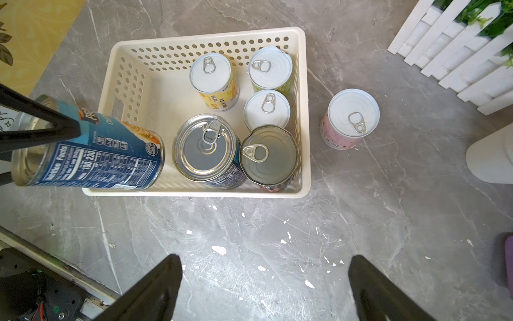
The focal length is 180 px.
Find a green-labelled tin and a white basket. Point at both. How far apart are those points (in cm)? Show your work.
Green-labelled tin: pixel (270, 69), depth: about 30.6 cm
White basket: pixel (194, 191), depth: about 25.8 cm
Gap in the image plane: about 21.8 cm
Depth gap = 30.6 - 25.8 = 4.8 cm
Total distance = sqrt(gap in the image plane^2 + depth gap^2) = sqrt(21.8^2 + 4.8^2) = 22.3 cm
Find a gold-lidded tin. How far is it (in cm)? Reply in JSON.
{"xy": [268, 154], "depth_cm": 22.7}
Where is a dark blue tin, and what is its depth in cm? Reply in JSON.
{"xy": [94, 162], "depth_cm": 18.4}
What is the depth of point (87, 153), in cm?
17.7
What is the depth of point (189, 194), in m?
0.259
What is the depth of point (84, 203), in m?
0.354
